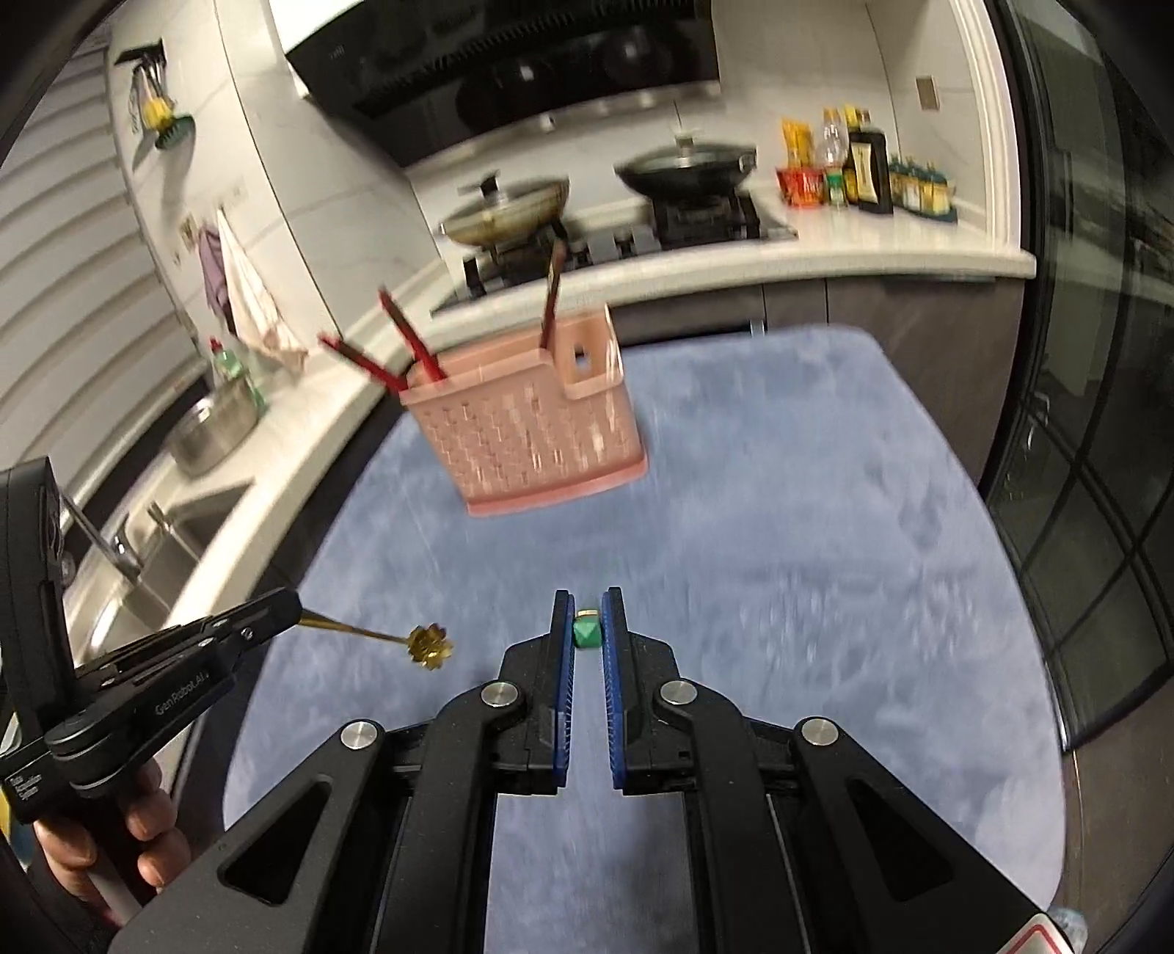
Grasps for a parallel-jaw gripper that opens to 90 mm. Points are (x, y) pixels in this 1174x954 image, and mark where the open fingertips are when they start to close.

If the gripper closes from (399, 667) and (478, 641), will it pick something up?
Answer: Yes

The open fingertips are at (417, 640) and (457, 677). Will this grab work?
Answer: Yes

